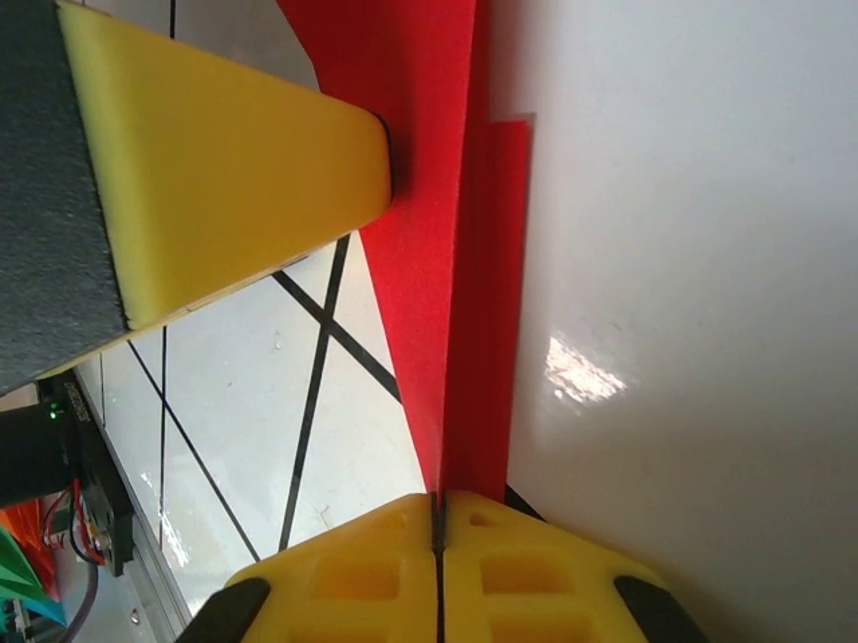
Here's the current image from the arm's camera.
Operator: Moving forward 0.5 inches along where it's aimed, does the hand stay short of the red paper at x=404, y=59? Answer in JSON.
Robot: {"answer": true}
